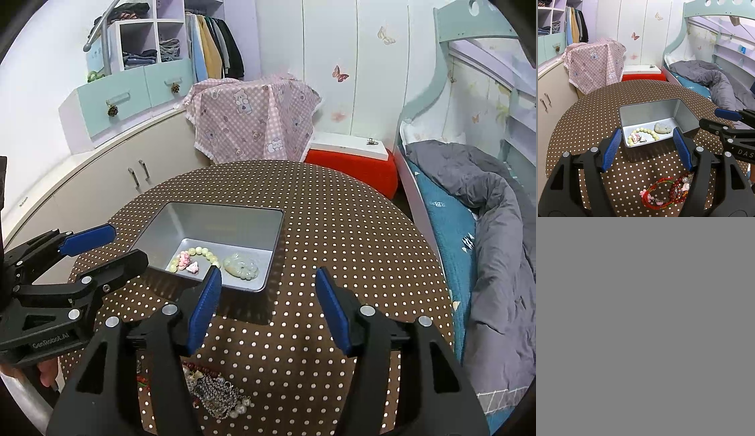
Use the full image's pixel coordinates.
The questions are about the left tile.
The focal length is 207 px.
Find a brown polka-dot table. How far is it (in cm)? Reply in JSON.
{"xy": [352, 235], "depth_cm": 25.8}
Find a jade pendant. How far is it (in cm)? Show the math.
Pixel: (241, 265)
Edge pixels: (223, 260), (257, 275)
Size in pixels = √((257 − 223)² + (275 − 260)²) = 37 px
True size ≈ 4.3 cm
Depth = focal length × true size / size in pixels = 207 × 4.3 / 37 = 24.1 cm
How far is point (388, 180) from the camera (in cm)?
122.7
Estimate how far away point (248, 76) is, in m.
1.305
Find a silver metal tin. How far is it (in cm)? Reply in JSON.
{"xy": [161, 232], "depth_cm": 22.0}
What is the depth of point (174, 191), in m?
0.373
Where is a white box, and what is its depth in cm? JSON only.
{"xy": [347, 145], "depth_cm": 127.4}
